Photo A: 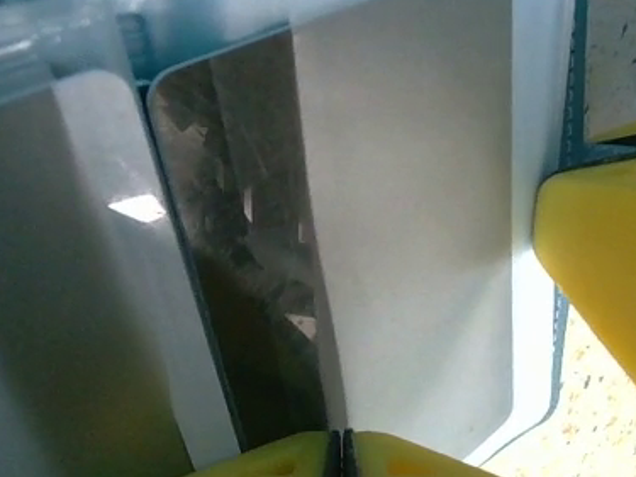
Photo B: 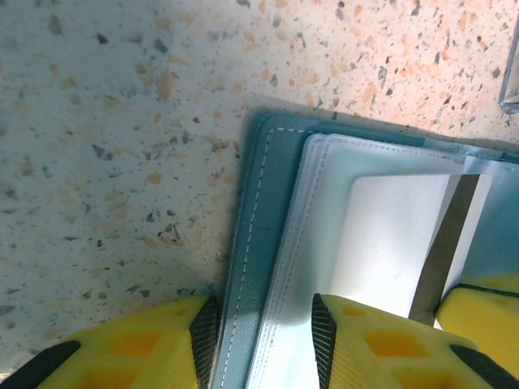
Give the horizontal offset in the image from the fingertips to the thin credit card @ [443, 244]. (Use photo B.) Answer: Right: 66 millimetres.
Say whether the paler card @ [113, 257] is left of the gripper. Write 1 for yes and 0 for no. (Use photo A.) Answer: 1
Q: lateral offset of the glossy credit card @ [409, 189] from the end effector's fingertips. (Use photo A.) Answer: Right: 9 millimetres.
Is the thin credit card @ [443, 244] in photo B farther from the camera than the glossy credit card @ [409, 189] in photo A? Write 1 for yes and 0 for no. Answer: 1
